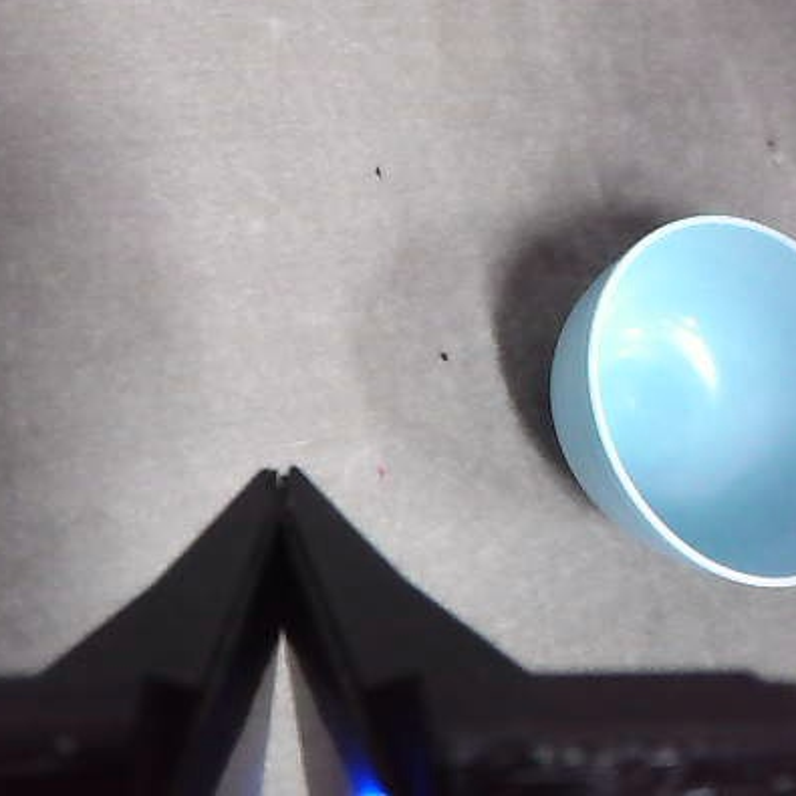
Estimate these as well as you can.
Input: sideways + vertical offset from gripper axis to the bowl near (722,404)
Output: right by 16.6 cm / down by 8.3 cm
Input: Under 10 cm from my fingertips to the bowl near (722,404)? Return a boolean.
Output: false
